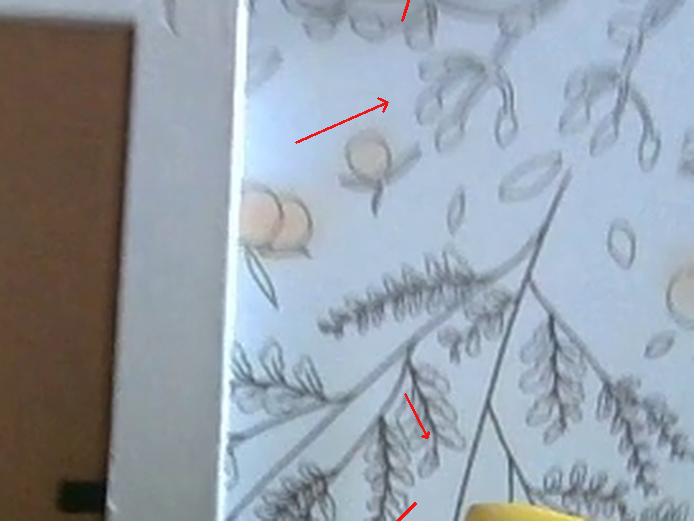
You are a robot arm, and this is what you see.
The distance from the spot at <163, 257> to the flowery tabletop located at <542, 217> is 2.4 in.
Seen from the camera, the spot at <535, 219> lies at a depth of 6.4 in.
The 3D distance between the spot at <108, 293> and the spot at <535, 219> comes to 2.7 in.
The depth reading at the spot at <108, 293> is 5.8 in.
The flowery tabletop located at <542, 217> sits 6.4 in from the camera.
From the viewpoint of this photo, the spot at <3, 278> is 5.7 in away.
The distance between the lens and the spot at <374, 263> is 6.2 in.
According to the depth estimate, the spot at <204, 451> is 5.9 in from the camera.
